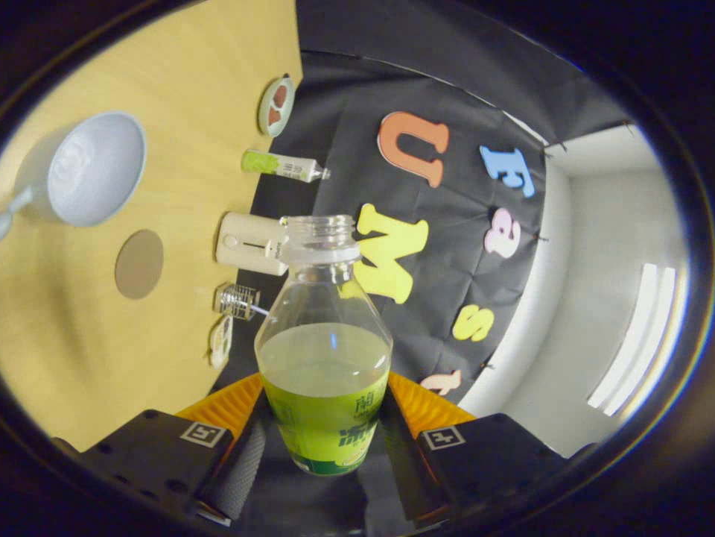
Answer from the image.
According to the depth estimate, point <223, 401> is 8.0 cm from the camera.
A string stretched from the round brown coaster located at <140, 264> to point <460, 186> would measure 102.7 cm.
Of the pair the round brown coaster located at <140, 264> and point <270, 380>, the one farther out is the round brown coaster located at <140, 264>.
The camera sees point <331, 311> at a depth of 8.6 cm.
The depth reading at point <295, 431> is 8.5 cm.
